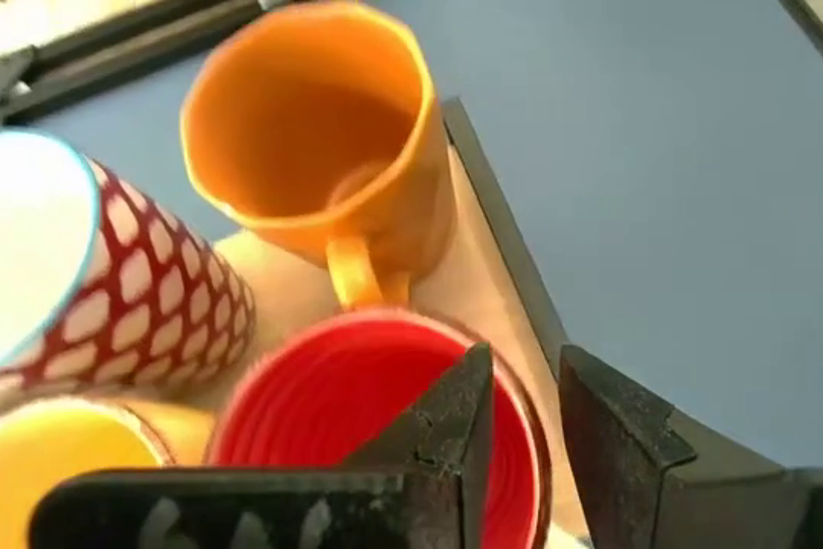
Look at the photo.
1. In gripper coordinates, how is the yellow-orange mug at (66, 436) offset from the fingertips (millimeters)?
Shift 126 millimeters left, 33 millimeters down and 16 millimeters forward.
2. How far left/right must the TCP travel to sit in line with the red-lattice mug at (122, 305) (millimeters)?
Roughly 126 millimeters left.
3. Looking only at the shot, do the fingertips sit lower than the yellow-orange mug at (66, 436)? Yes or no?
No.
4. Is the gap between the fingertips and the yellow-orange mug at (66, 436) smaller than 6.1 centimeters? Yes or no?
no
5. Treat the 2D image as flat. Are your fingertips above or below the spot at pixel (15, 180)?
In the 2D image, the fingertips are below the spot at pixel (15, 180).
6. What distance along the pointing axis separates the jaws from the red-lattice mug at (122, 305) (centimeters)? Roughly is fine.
I'd say 5 centimeters.
